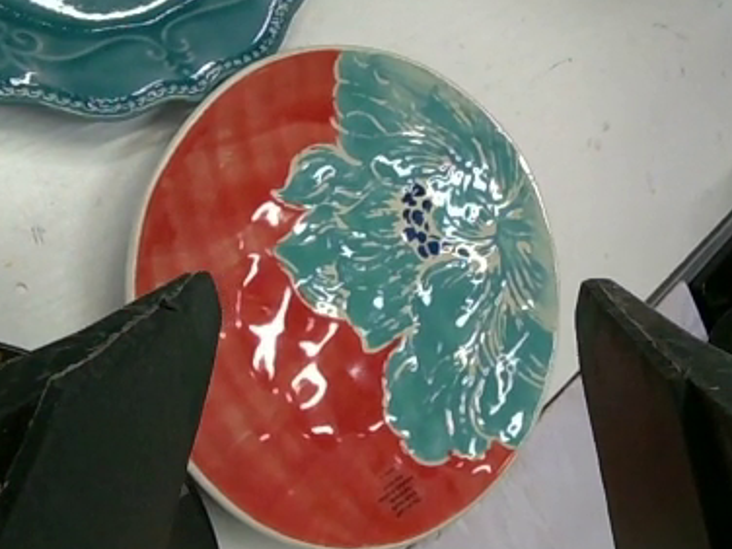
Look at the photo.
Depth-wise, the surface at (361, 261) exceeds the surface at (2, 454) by 269 millimeters.
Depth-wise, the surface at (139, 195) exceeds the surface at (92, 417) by 209 millimeters.
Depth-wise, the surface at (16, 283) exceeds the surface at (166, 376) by 158 millimeters.
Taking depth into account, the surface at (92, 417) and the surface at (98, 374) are 5 millimeters apart.
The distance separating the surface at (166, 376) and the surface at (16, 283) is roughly 184 millimeters.
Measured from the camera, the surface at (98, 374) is 101 millimeters away.
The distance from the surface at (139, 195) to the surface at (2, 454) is 240 millimeters.
